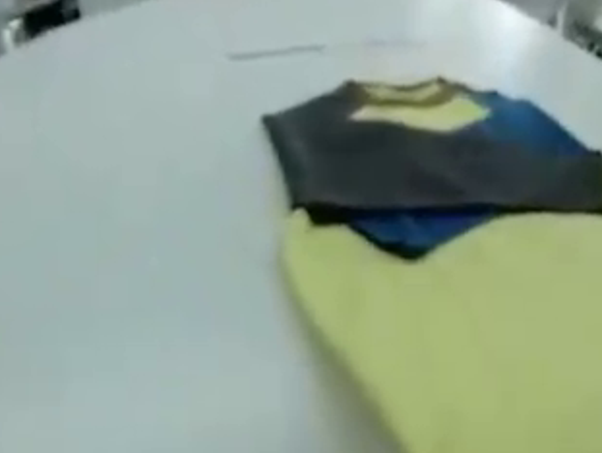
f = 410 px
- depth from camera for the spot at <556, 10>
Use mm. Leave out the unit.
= 2054
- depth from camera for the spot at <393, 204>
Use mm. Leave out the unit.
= 290
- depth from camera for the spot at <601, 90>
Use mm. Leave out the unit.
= 533
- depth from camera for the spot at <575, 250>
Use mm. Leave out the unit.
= 236
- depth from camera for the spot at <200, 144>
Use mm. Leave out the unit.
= 378
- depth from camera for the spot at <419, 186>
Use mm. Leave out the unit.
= 304
